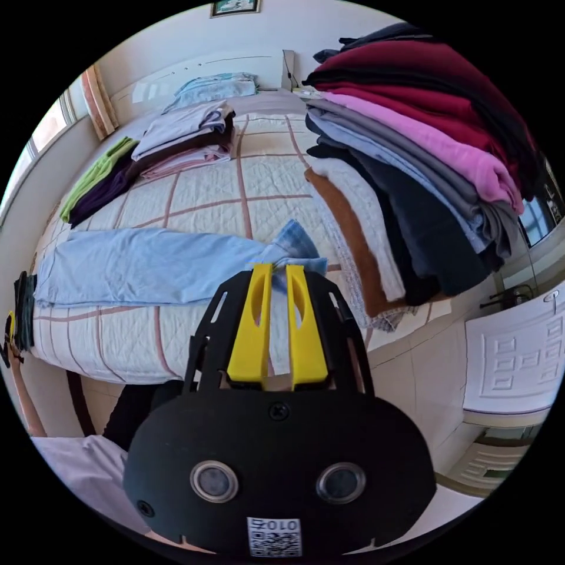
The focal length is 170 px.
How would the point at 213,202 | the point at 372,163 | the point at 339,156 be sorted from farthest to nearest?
the point at 213,202 > the point at 339,156 > the point at 372,163

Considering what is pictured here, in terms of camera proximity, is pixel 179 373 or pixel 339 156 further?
pixel 179 373

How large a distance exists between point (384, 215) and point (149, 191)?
1.897 ft

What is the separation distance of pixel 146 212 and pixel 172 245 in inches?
6.92

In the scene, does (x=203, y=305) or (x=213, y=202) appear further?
(x=213, y=202)

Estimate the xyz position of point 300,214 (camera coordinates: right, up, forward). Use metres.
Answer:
(0.038, 0.162, 0.340)

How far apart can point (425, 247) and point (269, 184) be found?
367 millimetres

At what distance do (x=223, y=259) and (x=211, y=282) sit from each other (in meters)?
0.047

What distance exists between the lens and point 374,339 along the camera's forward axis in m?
0.295

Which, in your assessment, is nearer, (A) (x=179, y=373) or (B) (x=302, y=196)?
(A) (x=179, y=373)

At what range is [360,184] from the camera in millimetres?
184

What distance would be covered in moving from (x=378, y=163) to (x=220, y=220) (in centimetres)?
30.0

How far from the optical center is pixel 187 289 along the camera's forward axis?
10.40 inches

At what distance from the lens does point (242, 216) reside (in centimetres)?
32.4

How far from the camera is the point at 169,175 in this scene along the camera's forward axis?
1.201 ft

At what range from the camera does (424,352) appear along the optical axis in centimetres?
89.3

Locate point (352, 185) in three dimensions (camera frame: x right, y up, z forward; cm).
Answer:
(9.9, 14.7, 19.8)

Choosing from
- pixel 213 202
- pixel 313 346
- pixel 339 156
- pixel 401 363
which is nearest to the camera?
pixel 313 346

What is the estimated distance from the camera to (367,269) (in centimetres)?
22.1

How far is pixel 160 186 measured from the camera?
34.9cm

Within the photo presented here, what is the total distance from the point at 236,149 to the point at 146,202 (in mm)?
327

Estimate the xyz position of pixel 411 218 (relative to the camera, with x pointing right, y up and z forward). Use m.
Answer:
(0.129, 0.071, 0.128)

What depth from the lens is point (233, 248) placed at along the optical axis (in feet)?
0.939
